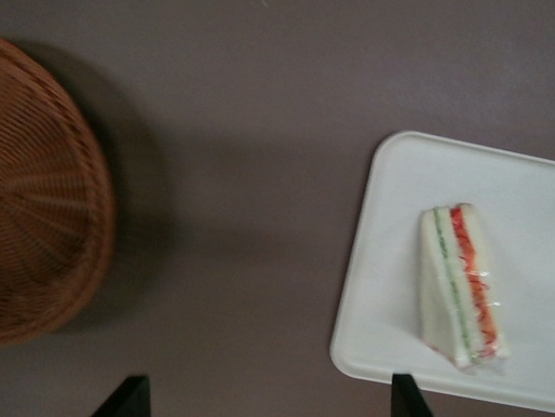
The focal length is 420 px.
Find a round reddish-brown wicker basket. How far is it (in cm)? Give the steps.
Pixel: (48, 193)
Edge pixels: (48, 74), (48, 331)
Apparent size = 331 - 74 = 257 px
Actual size ≈ 23.2 cm
Distance = focal length * actual size / apparent size = 420 * 23.2 / 257 = 37.9 cm
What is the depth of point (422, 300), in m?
0.431
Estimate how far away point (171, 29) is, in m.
0.377
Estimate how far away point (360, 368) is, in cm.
45.7
